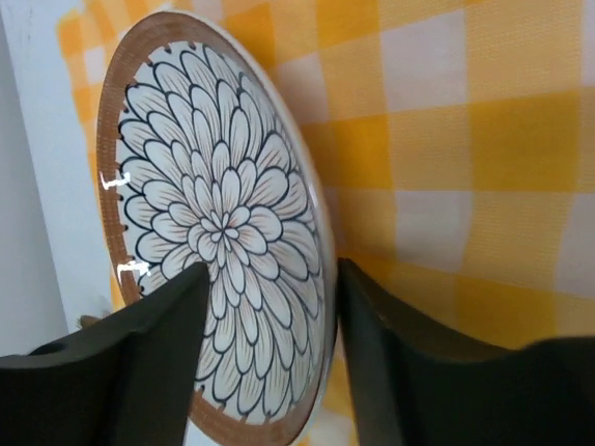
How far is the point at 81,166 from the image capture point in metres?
0.406

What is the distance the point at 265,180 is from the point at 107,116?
0.388 feet

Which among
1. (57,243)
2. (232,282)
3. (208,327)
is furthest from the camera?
(57,243)

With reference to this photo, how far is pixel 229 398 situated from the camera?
0.719 ft

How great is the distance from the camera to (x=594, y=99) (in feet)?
0.309

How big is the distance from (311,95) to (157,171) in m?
0.135

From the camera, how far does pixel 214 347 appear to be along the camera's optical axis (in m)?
0.242

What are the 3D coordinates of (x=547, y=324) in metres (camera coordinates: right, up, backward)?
(0.065, -0.026, -0.107)

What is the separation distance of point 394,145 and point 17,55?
58.2 cm

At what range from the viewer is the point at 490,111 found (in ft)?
0.363

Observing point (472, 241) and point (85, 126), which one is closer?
point (472, 241)

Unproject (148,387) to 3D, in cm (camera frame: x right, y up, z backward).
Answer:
(-3.0, -3.3, -8.3)

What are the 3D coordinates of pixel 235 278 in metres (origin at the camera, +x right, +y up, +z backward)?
(-0.033, -0.030, -0.219)

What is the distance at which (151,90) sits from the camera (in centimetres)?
21.4

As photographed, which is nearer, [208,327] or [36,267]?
[208,327]

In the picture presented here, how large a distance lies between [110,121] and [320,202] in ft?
0.566

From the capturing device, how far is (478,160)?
0.379 ft

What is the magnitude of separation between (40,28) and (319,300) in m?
0.442

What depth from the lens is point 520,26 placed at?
0.334 feet

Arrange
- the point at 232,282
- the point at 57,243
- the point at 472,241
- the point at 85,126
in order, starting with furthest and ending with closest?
1. the point at 57,243
2. the point at 85,126
3. the point at 232,282
4. the point at 472,241

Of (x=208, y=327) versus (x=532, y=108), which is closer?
(x=532, y=108)

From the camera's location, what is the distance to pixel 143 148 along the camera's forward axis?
24.5cm

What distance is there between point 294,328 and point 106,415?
5.08 inches
